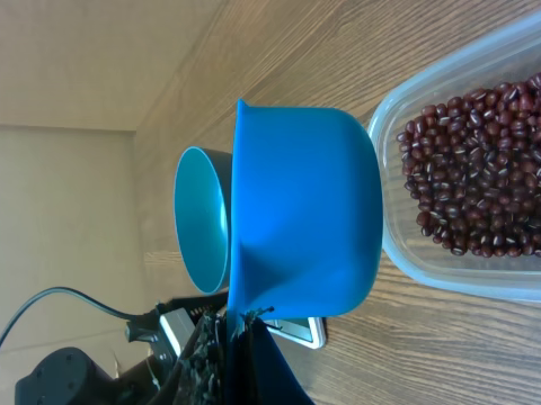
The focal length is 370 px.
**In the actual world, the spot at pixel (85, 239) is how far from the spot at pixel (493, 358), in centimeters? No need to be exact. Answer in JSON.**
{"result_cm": 109}

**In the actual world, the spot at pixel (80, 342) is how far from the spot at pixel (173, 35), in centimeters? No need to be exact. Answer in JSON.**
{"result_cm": 91}

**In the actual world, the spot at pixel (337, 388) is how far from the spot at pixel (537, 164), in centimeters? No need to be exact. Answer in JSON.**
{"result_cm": 29}

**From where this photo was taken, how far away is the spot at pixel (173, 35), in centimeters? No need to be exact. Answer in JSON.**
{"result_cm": 60}

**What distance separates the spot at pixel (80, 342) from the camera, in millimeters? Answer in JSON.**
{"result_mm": 1030}

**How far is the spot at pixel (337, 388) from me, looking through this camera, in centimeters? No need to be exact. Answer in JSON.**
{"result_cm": 38}

